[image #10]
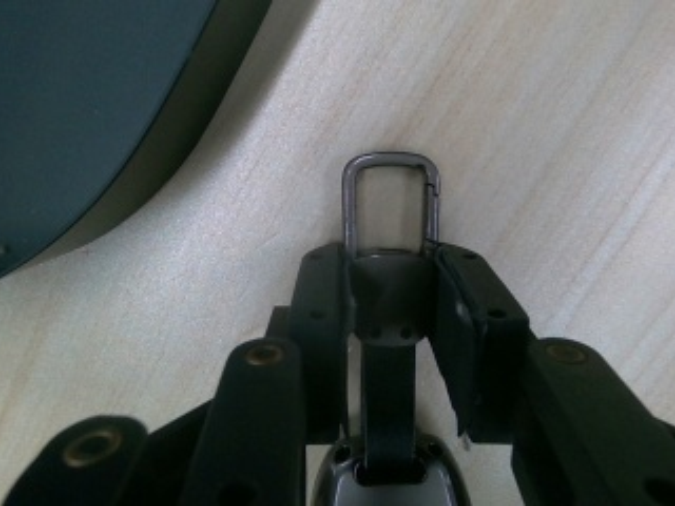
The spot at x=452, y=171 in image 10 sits 0.10 m from the camera.
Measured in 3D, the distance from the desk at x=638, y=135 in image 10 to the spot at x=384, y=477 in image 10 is 0.09 m.
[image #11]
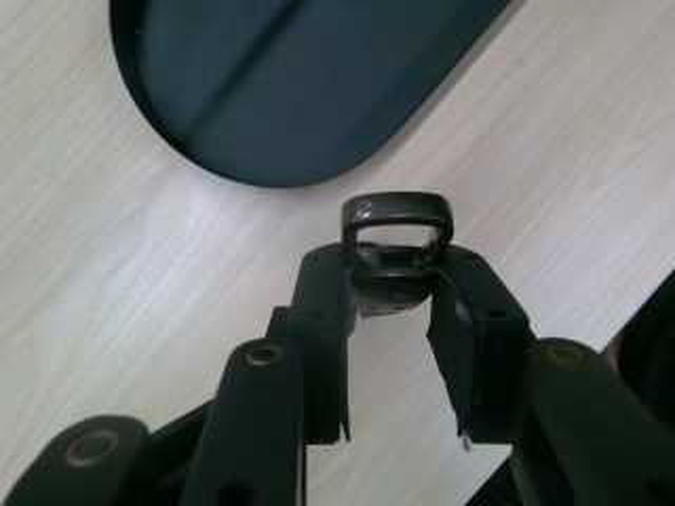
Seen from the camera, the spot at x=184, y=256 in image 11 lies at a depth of 0.25 m.
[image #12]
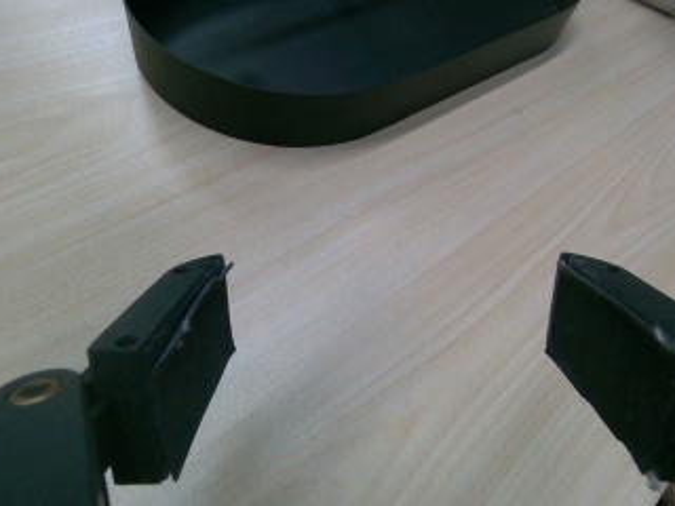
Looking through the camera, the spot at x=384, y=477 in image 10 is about 0.09 m away.
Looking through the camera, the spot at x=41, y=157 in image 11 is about 0.24 m away.
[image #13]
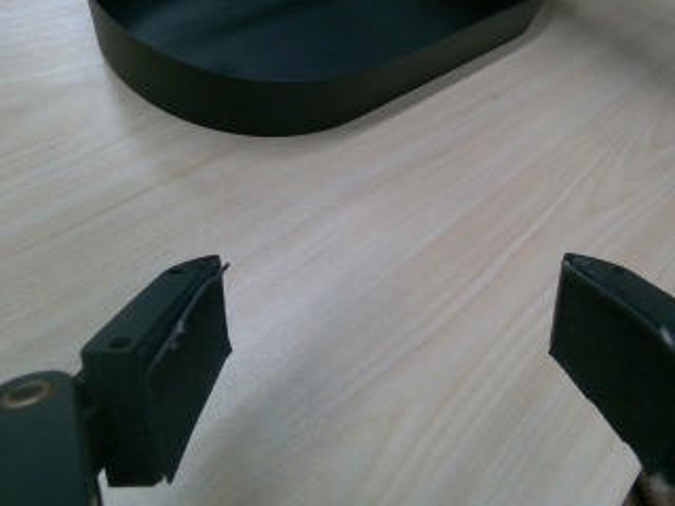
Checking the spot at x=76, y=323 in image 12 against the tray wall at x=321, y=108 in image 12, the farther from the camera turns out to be the tray wall at x=321, y=108 in image 12.
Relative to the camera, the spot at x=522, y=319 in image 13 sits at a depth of 0.18 m.
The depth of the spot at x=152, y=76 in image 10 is 0.10 m.
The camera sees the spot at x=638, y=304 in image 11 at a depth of 0.26 m.
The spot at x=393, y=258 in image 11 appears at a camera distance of 0.11 m.
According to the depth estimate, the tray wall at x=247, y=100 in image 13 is 0.18 m from the camera.
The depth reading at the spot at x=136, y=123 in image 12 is 0.20 m.
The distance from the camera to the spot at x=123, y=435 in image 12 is 0.07 m.
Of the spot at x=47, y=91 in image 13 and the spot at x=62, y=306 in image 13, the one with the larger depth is the spot at x=47, y=91 in image 13.
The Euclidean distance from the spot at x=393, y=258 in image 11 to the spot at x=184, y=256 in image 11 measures 0.17 m.
